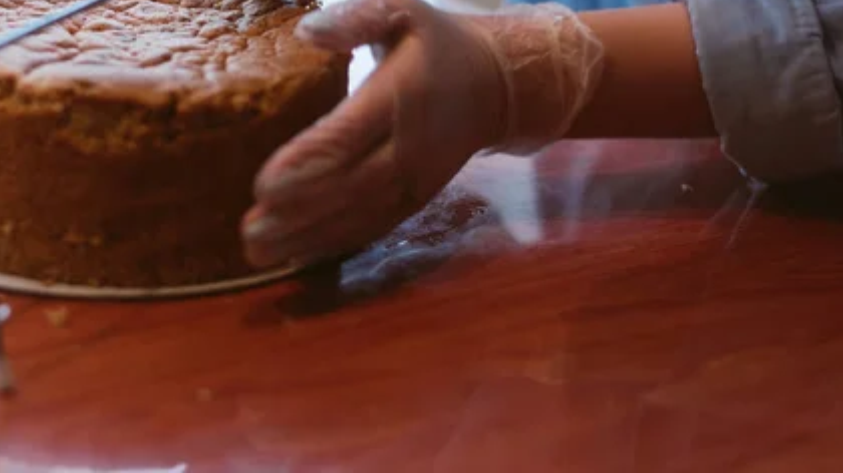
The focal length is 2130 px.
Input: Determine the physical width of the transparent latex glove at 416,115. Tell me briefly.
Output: Looks like 83 mm.
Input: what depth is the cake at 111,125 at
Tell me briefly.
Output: Maybe 833 mm.
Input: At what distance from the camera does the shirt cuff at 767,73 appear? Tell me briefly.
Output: I'd say 917 mm.
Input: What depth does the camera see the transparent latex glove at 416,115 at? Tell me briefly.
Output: Maybe 854 mm.
